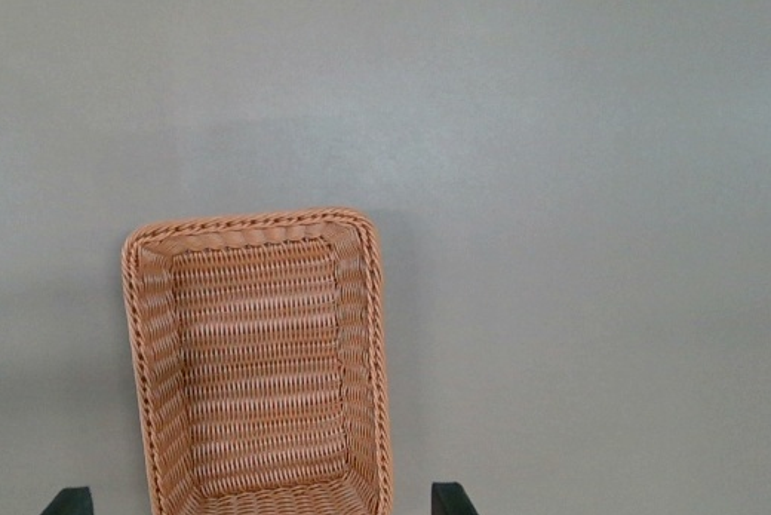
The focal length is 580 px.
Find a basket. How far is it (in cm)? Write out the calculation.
Location: (257, 328)
Edges: (138, 392), (383, 370)
Size in the image = √((383 - 138)² + (392 - 370)²) = 246 px
Real size ≈ 23.7 cm
Depth = focal length · real size / size in the image = 580 · 23.7 / 246 = 55.9 cm
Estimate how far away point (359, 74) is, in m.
0.574
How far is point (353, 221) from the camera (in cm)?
53.7
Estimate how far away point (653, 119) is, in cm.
59.3
